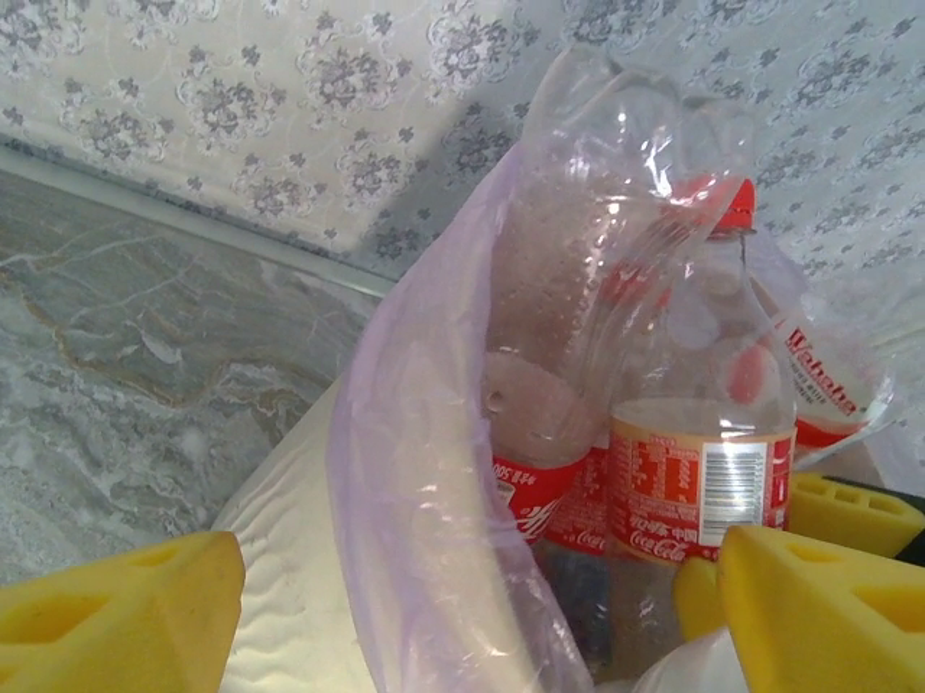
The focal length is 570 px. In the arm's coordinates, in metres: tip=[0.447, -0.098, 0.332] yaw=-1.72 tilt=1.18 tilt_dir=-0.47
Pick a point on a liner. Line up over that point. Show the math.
Liner: at (419, 491)
Going straight down, the gripper lands at: (393, 590)
Error right in the image ~ -0.002 m
Error up in the image ~ 0.017 m
Image right, in the arm's axes = (cos(yaw), sin(yaw)) = (cos(-1.72), sin(-1.72)) = (-0.149, -0.989)
Image up, in the arm's axes = (-sin(yaw), cos(yaw)) = (0.989, -0.149)
Move = error right * image right + error up * image up = -0.002 * (-0.149, -0.989) + 0.017 * (0.989, -0.149) = (0.017, -0.001) m
Goal = tip + move = (0.447, -0.098) + (0.017, -0.001) = (0.464, -0.099) m
Distance to move = sqrt(0.017**2 + (-0.001)**2) = 0.017 m
Lined up before moving (within 0.02 m)? 0.017 < 0.02, so yes
